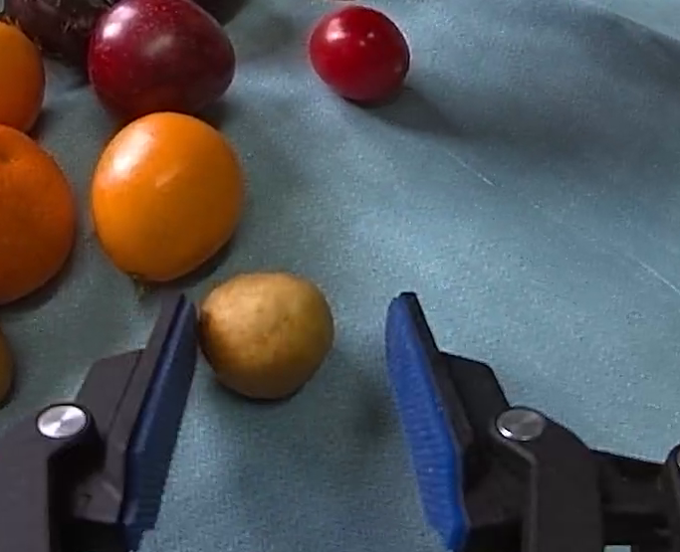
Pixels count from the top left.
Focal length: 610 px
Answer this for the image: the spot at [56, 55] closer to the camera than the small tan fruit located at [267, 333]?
no
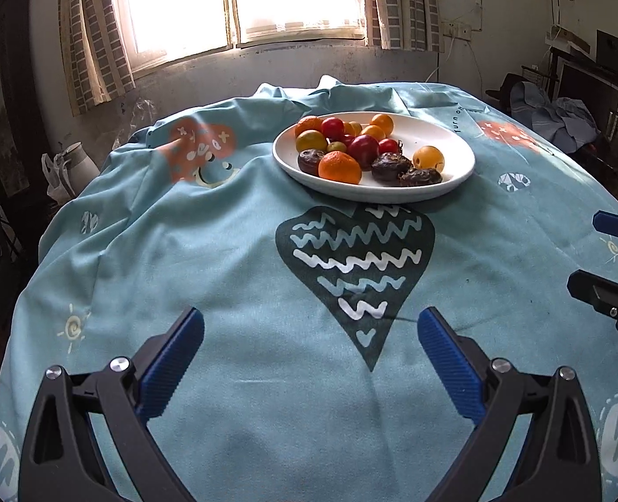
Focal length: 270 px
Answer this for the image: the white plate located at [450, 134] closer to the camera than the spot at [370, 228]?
no
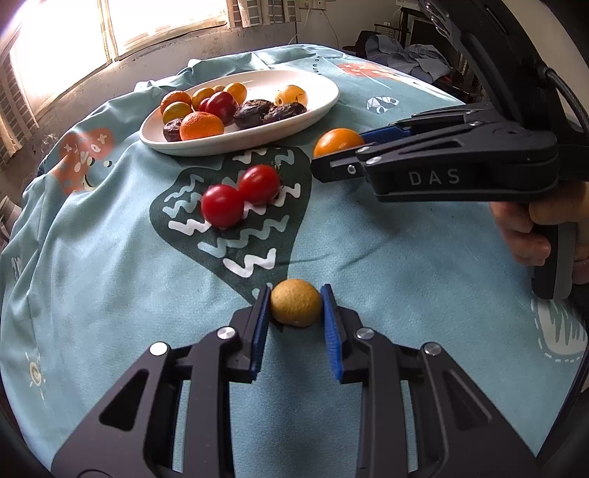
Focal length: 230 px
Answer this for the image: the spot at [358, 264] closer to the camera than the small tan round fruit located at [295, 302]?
no
